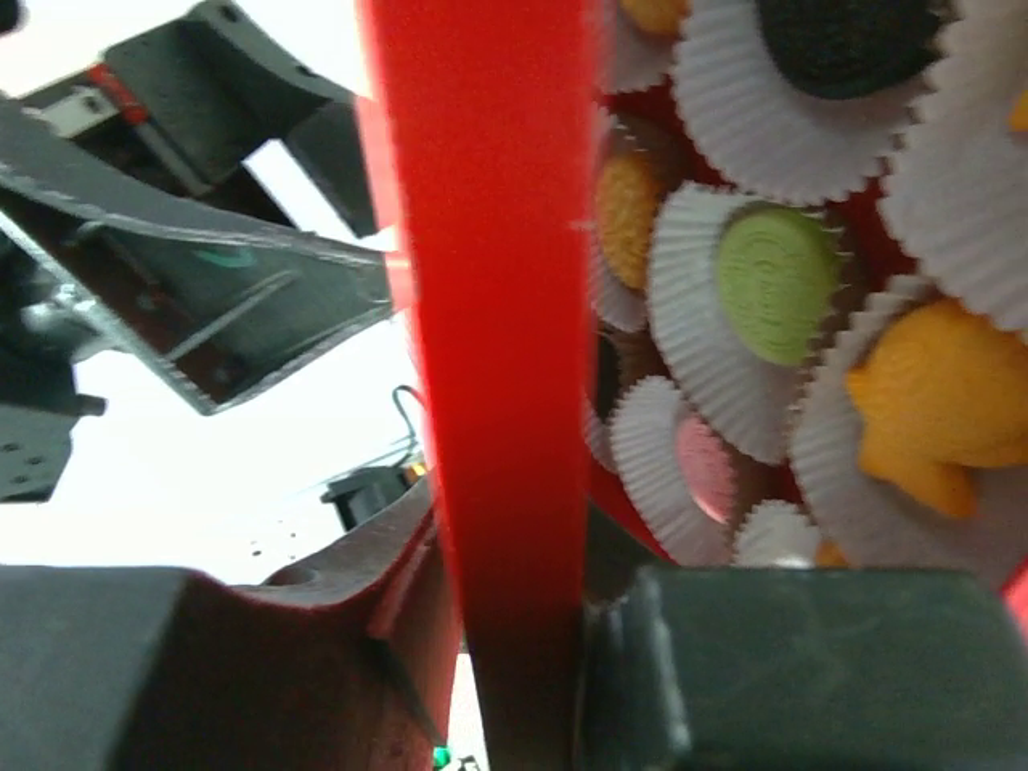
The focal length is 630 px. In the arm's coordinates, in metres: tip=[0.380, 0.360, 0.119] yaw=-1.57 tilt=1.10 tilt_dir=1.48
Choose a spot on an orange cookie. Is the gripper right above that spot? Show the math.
Orange cookie: at (630, 191)
Where the gripper would land: (787, 348)
Error right in the image ≈ -0.072 m
Error up in the image ≈ 0.015 m
Image right, in the arm's axes = (cos(yaw), sin(yaw)) = (cos(-1.57), sin(-1.57)) = (0.001, -1.000)
Image up, in the arm's axes = (-sin(yaw), cos(yaw)) = (1.000, 0.001)
Move = error right × image right + error up × image up = -0.072 × (0.001, -1.000) + 0.015 × (1.000, 0.001) = (0.015, 0.072) m
Target = tip + move = (0.380, 0.360) + (0.015, 0.072) = (0.395, 0.432) m
Distance to move = √(0.015² + 0.072²) = 0.074 m
Lined up (within 0.02 m)? 0.074 ≥ 0.02, so no
